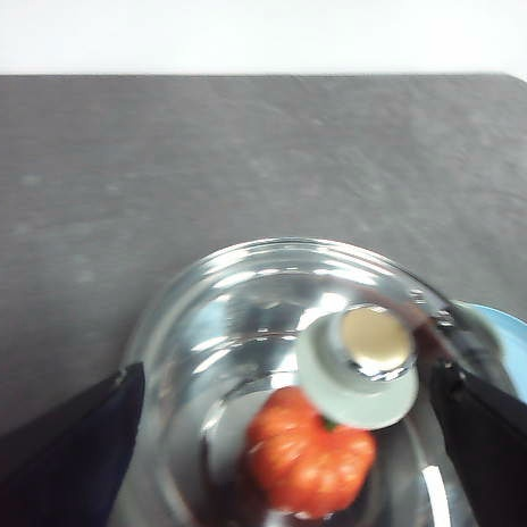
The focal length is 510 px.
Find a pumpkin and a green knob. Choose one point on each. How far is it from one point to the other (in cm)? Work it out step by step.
Pumpkin: at (304, 460), depth ≈ 29.5 cm
Green knob: at (361, 364), depth ≈ 25.0 cm
Offset across the image ≈ 6.8 cm
Depth offset = 29.5 - 25.0 = 4.5 cm
Total distance = √(offset across the image² + depth offset²) = √(6.8² + 4.5²) = 8.2 cm
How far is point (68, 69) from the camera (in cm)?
68.3
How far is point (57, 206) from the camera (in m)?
0.527
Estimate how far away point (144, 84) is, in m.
0.720
